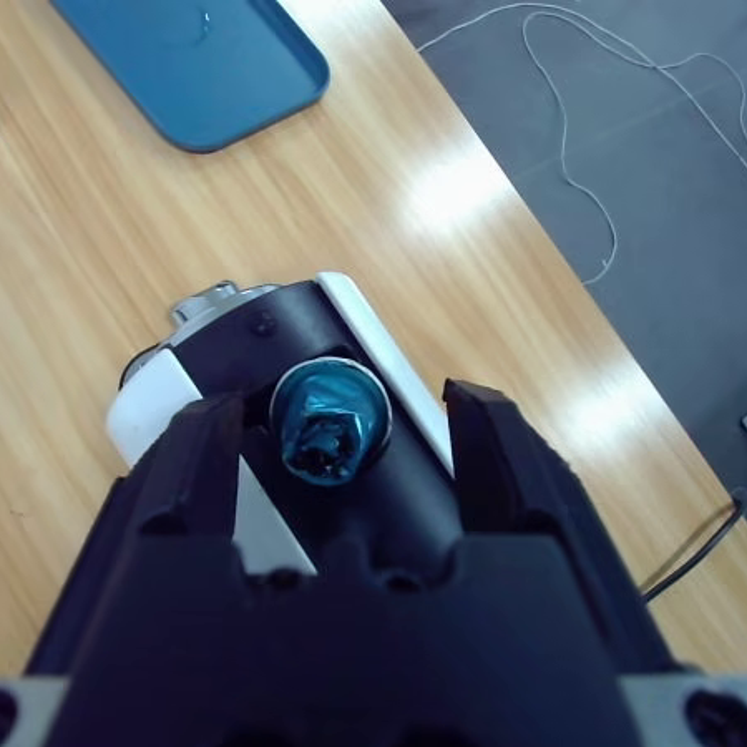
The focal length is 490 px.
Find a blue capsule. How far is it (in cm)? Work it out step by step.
Location: (326, 424)
Edge pixels: (311, 361), (352, 479)
Size in the image = sqrt((352 - 311)^2 + (479 - 361)^2) = 125 px
True size: about 3.4 cm
Distance from the camera = focal length * true size / size in the image = 490 * 3.4 / 125 = 13.3 cm
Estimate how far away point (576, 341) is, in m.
0.453
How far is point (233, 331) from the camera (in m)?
0.140
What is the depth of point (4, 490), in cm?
30.3
